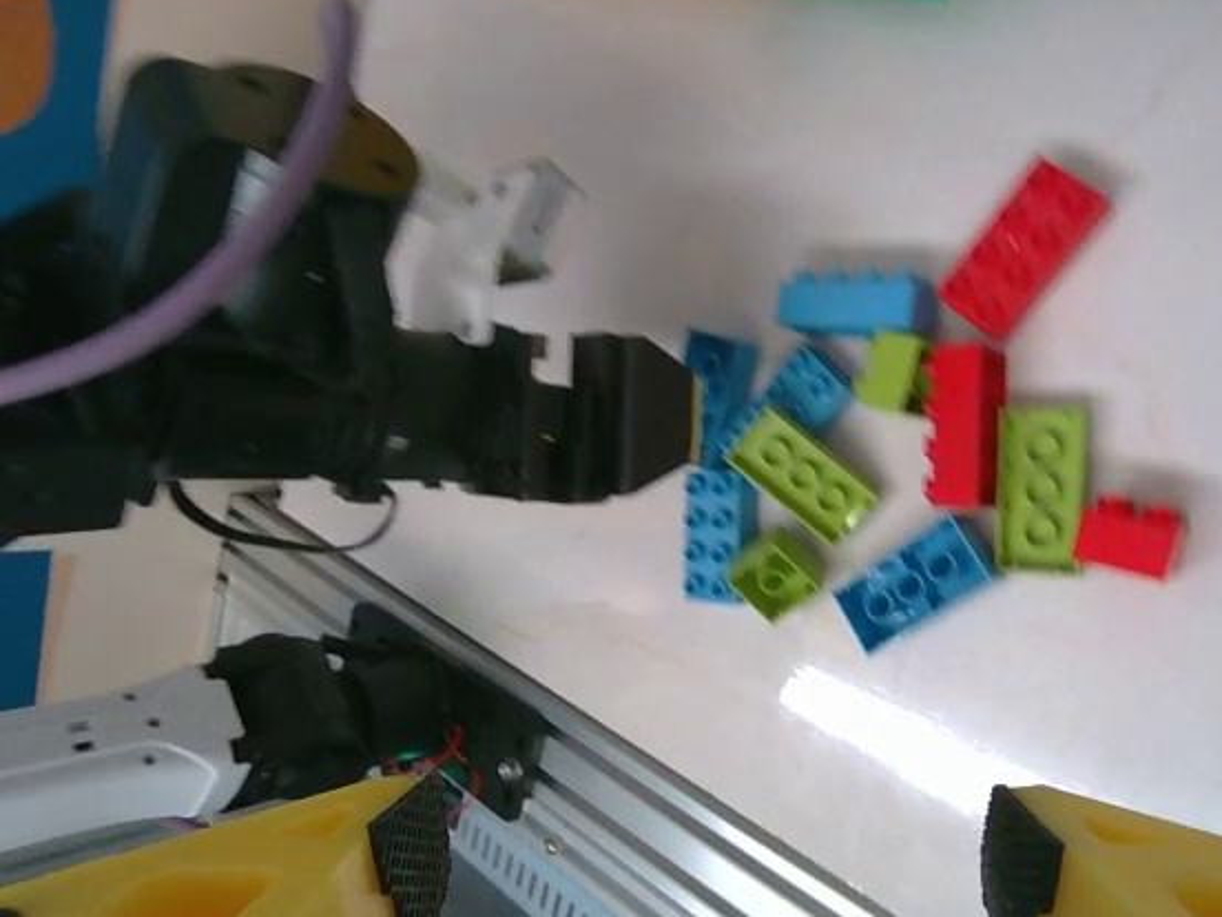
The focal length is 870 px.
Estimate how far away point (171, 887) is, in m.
0.070
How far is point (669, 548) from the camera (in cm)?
46.0
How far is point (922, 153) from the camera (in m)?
0.376
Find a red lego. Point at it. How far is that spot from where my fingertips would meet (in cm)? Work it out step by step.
Where the fingertips would meet: pixel (716, 820), depth: about 9.4 cm
Red lego: pixel (1050, 215), depth: about 32.7 cm
Forward = object depth - fingertip depth = 32.7 - 9.4 = 23.3 cm
Right of the fingertips: about 13.0 cm
Down from the fingertips: about -14.5 cm
Distance = sqrt(forward^2 + right^2 + down^2) = sqrt(23.3^2 + 13.0^2 + (-14.5)^2) = 30.4 cm
